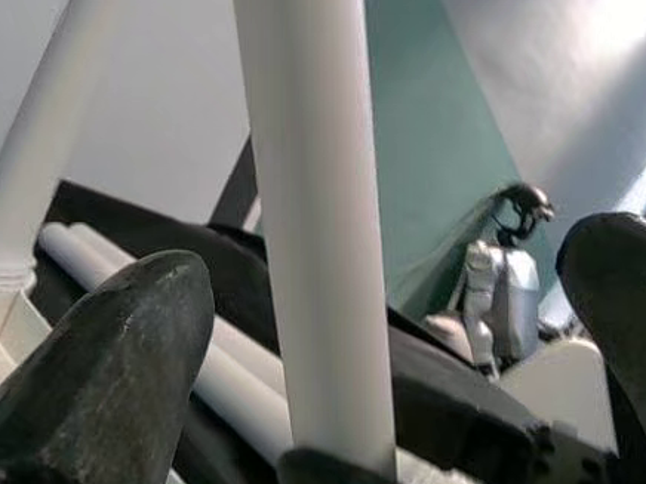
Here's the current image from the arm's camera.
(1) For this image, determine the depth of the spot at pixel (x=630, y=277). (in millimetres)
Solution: 86
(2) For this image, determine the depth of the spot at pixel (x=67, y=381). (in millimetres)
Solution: 63
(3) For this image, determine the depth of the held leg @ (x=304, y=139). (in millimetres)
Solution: 155
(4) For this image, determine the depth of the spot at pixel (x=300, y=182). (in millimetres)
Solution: 159
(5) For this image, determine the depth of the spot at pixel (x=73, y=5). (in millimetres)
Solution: 300
